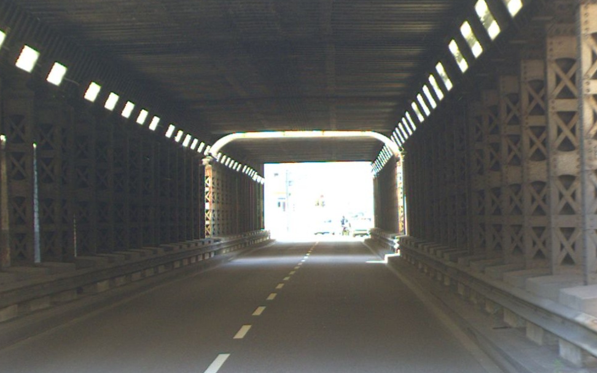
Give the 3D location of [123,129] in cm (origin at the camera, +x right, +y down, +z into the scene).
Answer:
(-385, -125, 4648)

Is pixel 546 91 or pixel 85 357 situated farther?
pixel 546 91

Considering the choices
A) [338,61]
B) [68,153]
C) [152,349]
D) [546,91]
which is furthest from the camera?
[338,61]

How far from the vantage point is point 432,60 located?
43.8 metres

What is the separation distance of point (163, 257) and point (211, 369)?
27.7 m

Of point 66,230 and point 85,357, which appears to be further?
point 66,230

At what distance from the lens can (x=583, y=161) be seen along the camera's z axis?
2399 centimetres

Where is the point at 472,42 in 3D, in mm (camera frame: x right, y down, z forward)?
(2931, -2422, 35519)

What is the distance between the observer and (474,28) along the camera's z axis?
118ft

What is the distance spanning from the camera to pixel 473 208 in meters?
46.4

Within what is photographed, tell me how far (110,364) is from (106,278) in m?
15.5

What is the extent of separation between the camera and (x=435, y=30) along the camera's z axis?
120 ft

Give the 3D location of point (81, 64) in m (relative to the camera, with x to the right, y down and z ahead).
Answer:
(-3.72, -2.08, 36.34)

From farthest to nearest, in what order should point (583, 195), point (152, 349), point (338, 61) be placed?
point (338, 61)
point (152, 349)
point (583, 195)

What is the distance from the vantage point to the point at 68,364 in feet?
77.6

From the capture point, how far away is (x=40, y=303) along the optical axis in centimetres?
3061

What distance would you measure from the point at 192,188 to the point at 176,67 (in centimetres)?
2130

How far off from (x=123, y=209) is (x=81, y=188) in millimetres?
8440

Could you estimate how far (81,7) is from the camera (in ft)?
103

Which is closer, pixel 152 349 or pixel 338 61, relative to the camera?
pixel 152 349

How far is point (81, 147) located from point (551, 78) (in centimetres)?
1404

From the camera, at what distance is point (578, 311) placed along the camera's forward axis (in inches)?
763

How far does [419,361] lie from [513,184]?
11.7 metres
